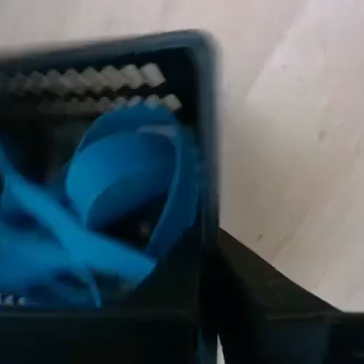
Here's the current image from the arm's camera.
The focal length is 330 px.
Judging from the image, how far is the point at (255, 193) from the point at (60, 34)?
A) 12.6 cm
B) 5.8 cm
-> A
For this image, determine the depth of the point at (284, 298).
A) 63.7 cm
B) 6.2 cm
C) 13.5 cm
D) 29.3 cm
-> B
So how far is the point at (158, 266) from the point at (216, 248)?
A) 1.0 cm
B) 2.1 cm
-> B
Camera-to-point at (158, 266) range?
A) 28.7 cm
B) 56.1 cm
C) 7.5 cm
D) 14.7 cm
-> C
